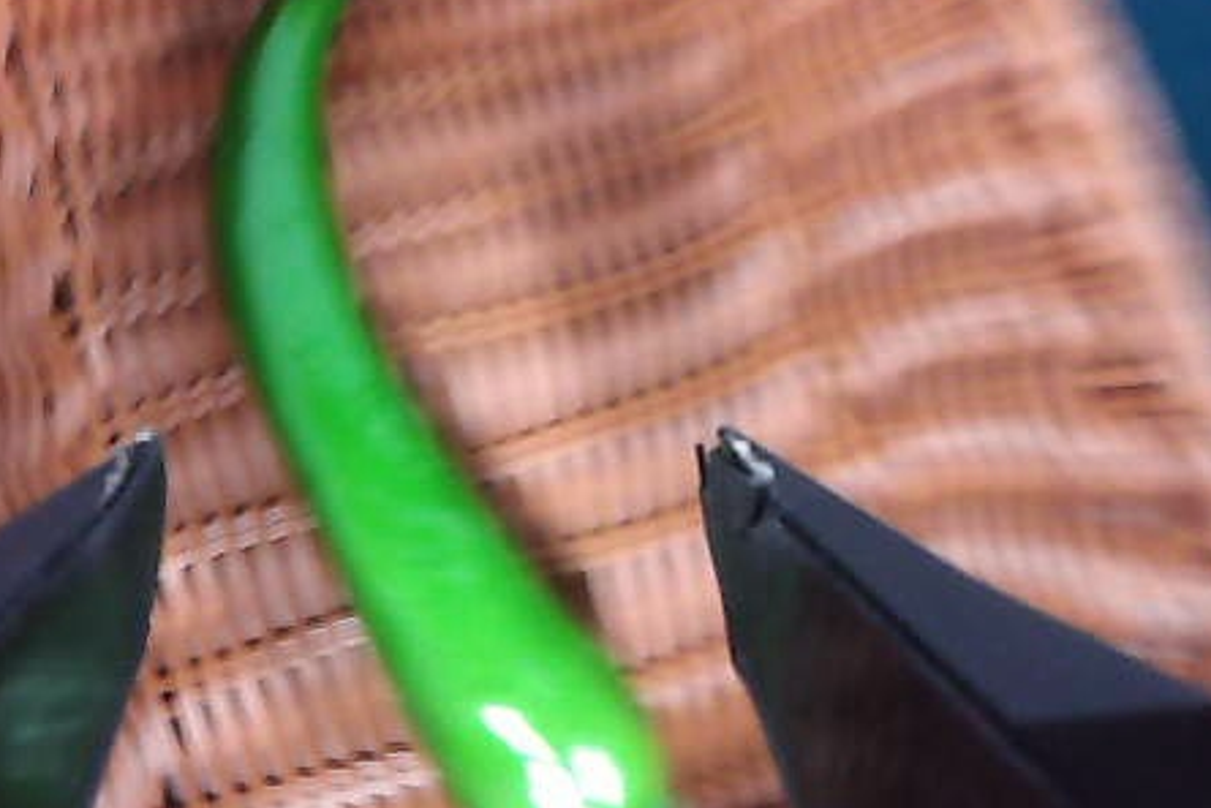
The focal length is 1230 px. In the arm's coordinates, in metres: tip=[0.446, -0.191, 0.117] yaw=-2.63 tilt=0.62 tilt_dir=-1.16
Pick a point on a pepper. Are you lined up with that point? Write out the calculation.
Pepper: at (390, 469)
Spot straight below the gripper: (411, 499)
Gap right in the picture ≈ -0.003 m
Gap up in the picture ≈ 0.005 m
Picture right, in the arm's axes = (cos(yaw), sin(yaw)) = (cos(-2.63), sin(-2.63)) = (-0.872, -0.490)
Picture up, in the arm's axes = (-sin(yaw), cos(yaw)) = (0.490, -0.872)
Move = gap right × picture right + gap up × picture up = -0.003 × (-0.872, -0.490) + 0.005 × (0.490, -0.872) = (0.005, -0.003) m
Goal = tip + move = (0.446, -0.191) + (0.005, -0.003) = (0.451, -0.194) m
Distance to move = √(0.005² + (-0.003)²) = 0.006 m
Lined up (within 0.02 m)? 0.006 < 0.02, so yes
